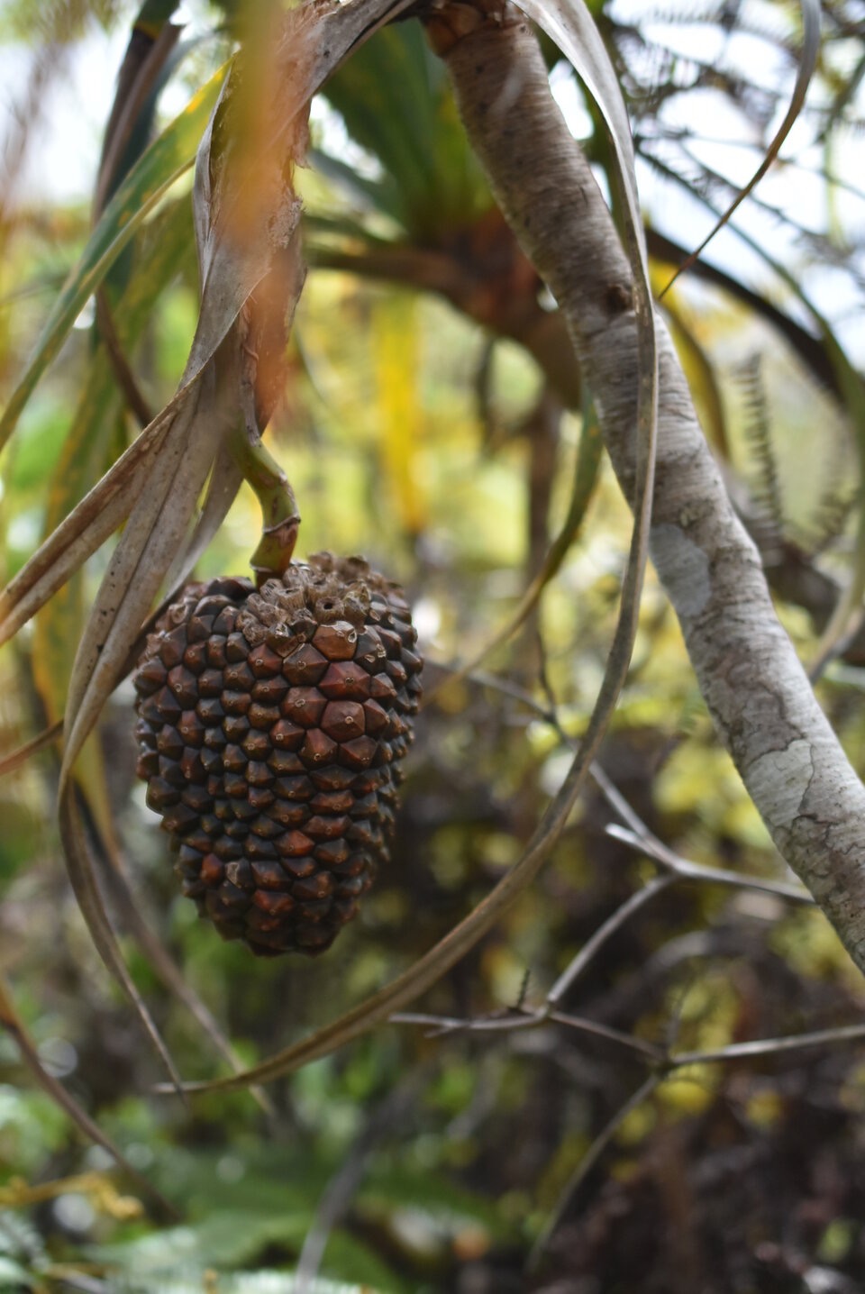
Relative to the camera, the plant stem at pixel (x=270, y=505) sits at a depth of thirty-six centimetres.
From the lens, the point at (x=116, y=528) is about thirty-five centimetres away.
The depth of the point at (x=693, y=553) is thirty-six centimetres.
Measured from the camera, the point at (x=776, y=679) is thirty-four centimetres away.
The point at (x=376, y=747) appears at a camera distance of thirty-five centimetres.
